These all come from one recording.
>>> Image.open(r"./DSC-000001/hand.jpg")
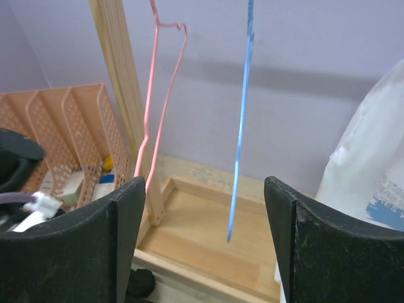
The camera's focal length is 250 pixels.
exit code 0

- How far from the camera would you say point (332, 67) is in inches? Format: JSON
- {"value_in": 18.2}
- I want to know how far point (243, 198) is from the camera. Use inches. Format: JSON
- {"value_in": 24.5}
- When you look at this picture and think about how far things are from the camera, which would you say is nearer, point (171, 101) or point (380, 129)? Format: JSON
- {"value": "point (380, 129)"}
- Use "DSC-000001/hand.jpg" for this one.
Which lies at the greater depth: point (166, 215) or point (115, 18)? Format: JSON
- {"value": "point (166, 215)"}
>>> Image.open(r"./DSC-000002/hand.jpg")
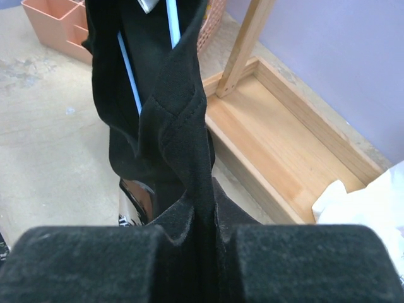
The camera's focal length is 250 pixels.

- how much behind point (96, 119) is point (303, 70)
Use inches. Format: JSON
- {"value_in": 6.3}
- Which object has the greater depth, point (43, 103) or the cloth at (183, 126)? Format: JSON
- {"value": "point (43, 103)"}
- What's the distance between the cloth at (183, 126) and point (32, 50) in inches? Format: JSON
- {"value_in": 23.4}
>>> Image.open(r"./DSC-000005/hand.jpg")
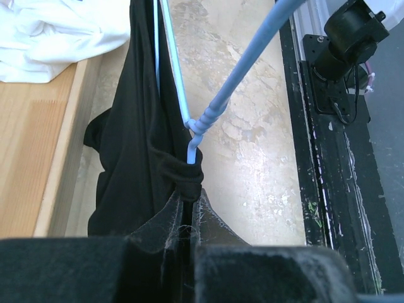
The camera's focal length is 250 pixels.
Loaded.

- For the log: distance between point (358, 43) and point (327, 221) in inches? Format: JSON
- {"value_in": 11.4}
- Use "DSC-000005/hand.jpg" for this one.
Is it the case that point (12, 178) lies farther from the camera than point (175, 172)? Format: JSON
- {"value": true}
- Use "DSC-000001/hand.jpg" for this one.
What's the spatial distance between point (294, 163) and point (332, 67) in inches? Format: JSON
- {"value_in": 10.3}
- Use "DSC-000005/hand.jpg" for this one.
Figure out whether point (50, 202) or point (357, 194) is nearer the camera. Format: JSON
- {"value": "point (50, 202)"}
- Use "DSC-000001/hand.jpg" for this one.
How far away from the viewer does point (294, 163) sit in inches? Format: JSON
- {"value_in": 25.3}
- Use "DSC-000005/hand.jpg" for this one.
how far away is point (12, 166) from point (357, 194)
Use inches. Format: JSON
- {"value_in": 21.9}
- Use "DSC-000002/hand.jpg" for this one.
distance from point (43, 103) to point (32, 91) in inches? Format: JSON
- {"value_in": 1.4}
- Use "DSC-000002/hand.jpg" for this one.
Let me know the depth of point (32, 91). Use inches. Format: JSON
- {"value_in": 19.1}
